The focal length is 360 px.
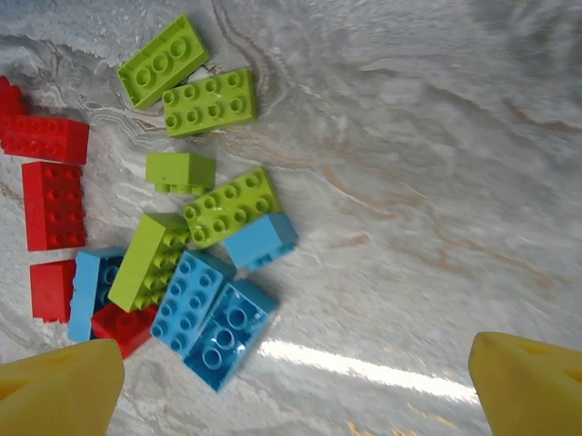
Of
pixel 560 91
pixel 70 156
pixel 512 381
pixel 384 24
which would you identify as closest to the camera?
pixel 512 381

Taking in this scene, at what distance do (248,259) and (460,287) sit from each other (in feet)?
0.389

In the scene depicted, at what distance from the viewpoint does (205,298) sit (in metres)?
0.223

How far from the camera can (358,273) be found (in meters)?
0.212

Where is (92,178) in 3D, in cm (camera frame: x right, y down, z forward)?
(-15.5, -3.1, 27.4)

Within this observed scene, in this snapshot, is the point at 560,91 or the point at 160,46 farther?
the point at 160,46

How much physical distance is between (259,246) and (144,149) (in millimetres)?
127

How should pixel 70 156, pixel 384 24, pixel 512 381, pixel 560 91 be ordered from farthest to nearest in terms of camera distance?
pixel 70 156
pixel 384 24
pixel 560 91
pixel 512 381

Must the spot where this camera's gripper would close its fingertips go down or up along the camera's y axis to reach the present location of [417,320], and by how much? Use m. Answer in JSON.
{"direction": "down", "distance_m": 0.023}

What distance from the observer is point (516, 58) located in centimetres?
18.4

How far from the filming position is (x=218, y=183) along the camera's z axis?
0.787 feet

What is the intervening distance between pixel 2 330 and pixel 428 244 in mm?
360

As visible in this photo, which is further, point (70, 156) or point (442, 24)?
point (70, 156)

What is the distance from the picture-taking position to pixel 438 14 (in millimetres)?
195

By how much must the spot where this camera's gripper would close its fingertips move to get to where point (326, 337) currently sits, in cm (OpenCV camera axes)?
(2.0, 3.8, 12.6)

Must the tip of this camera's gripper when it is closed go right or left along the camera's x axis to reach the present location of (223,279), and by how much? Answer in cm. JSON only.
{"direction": "left", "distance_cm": 4.4}

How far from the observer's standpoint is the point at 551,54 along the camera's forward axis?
18.0 cm

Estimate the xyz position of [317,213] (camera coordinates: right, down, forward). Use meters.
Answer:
(0.016, -0.003, 0.219)

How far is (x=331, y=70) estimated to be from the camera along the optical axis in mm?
214

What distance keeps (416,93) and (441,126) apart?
24 millimetres

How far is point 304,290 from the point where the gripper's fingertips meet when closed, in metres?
0.131

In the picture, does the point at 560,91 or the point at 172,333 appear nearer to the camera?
the point at 560,91

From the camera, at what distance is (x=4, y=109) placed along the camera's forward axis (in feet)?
0.894

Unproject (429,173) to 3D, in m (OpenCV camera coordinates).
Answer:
(0.077, -0.025, 0.199)

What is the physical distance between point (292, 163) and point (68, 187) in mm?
174

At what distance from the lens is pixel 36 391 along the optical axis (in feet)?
0.214

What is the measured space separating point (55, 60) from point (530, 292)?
37.0cm
